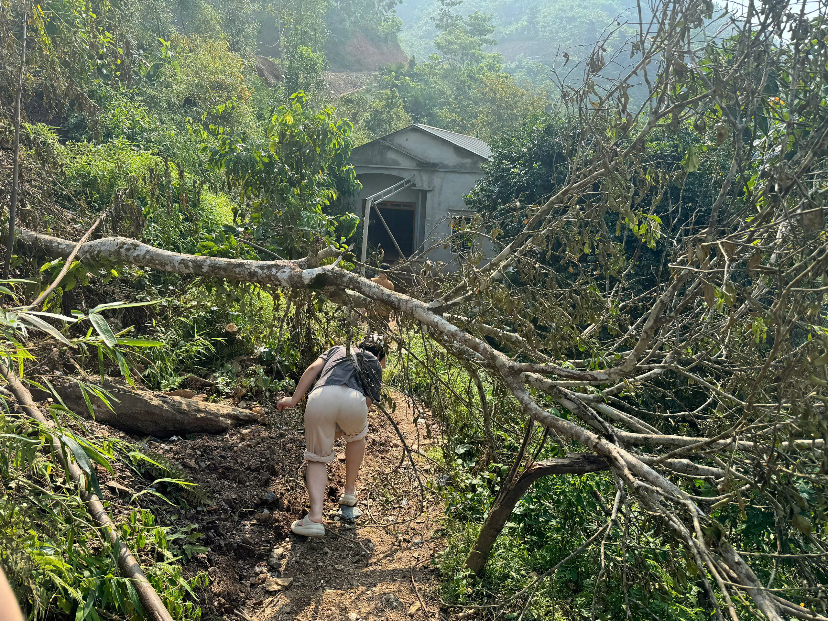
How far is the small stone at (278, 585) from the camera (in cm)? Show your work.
Edges: (264, 583), (291, 583)
Real size ≈ 17.0 cm
Size in pixels = 291 - 264 = 27 px
Focal length ≈ 540 px
Depth = focal length * real size / size in pixels = 540 * 17.0 / 27 = 340.0 cm
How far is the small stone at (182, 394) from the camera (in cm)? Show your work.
Edges: (167, 392), (193, 396)
Real size ≈ 22.5 cm
Size in pixels = sqrt((193 - 167)^2 + (396 - 392)^2) = 26 px
Depth = focal length * real size / size in pixels = 540 * 22.5 / 26 = 467.3 cm
